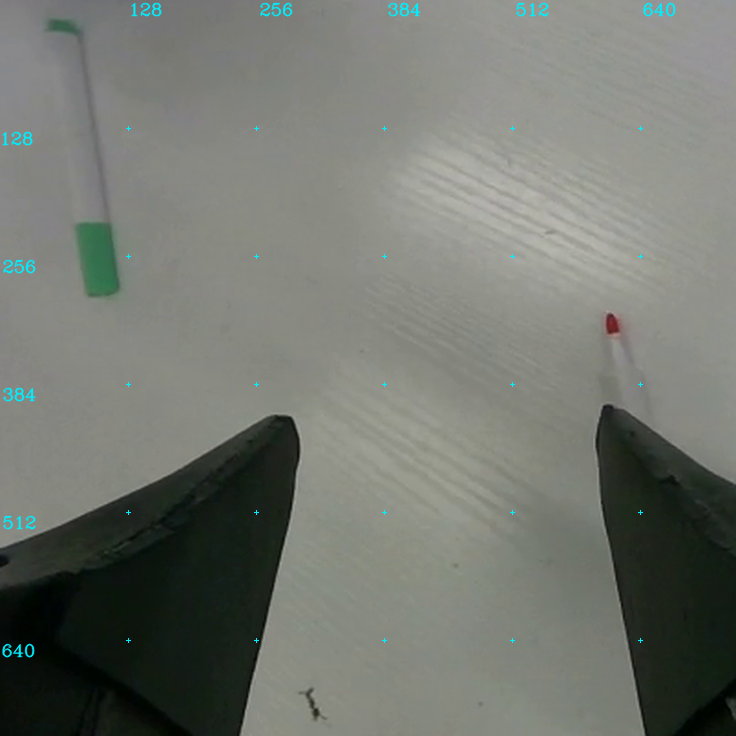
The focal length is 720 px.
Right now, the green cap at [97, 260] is 8.7 inches from the gripper tips.
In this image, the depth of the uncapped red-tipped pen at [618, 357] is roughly 9.6 inches.
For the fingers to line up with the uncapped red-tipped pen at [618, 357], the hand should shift 2.2 inches to the right.
